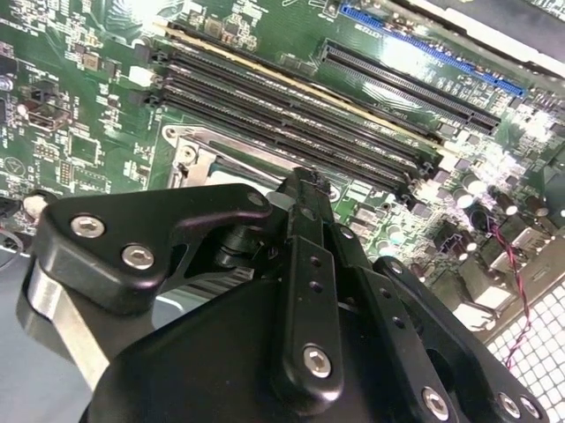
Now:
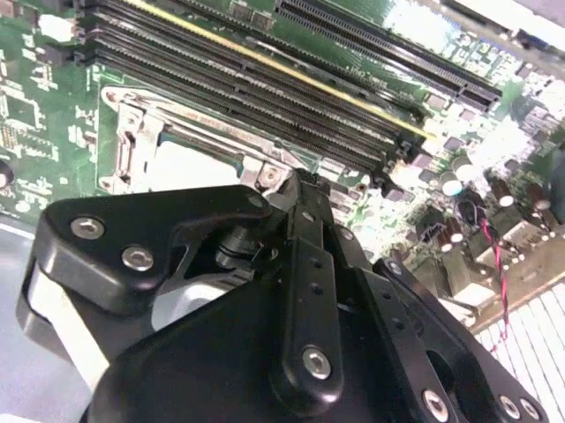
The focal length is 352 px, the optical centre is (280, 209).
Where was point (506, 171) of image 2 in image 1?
[507, 186]
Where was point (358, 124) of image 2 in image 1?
[384, 150]
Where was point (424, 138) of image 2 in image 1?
[440, 158]
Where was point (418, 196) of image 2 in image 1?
[435, 212]
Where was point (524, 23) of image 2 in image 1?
[533, 57]
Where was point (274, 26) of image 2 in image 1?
[316, 73]
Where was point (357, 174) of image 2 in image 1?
[382, 194]
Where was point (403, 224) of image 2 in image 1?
[422, 239]
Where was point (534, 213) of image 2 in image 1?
[535, 221]
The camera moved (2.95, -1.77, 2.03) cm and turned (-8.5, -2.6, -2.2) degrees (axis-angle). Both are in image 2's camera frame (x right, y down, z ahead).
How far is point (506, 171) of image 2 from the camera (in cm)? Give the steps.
Same point in image 1: (507, 186)
Lens distortion: small
Without the rotation = (507, 186) rotated by (8.5, 2.6, 2.2) degrees = (537, 141)
Parallax in x = 537 - 506 = 31 px
Pixels from centre = 537 - 280 = 257 px
Depth = (focal length * move right - pixels from centre * move ahead) / parallax = (352 * 2.95 - 257 * 2.03) / 31 = (1038.4 - 521.71) / 31 = 516.69 / 31 = 16.7 cm
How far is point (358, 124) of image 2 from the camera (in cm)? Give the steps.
Same point in image 1: (384, 150)
Lens distortion: small
Without the rotation = (384, 150) rotated by (8.5, 2.6, 2.2) degrees = (409, 98)
Parallax in x = 409 - 358 = 51 px
Pixels from centre = 409 - 280 = 129 px
Depth = (focal length * move right - pixels from centre * move ahead) / parallax = (352 * 2.95 - 129 * 2.03) / 51 = (1038.4 - 261.87) / 51 = 776.53 / 51 = 15.2 cm
